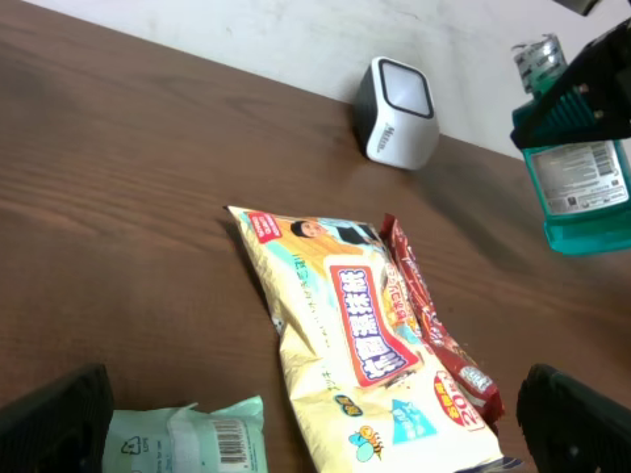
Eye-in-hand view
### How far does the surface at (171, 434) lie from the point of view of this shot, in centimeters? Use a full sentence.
The camera sees the surface at (171, 434) at a depth of 19.3 centimeters.

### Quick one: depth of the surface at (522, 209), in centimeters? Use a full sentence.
The surface at (522, 209) lies at roughly 58.2 centimeters from the camera.

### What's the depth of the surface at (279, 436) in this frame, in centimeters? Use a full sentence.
Looking through the camera, the surface at (279, 436) is about 23.6 centimeters away.

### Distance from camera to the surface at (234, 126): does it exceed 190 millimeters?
yes

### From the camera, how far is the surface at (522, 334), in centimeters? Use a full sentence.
The distance between the lens and the surface at (522, 334) is 38.7 centimeters.

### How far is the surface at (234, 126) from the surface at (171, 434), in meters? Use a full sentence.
A straight line from the surface at (234, 126) to the surface at (171, 434) would be 0.330 meters long.

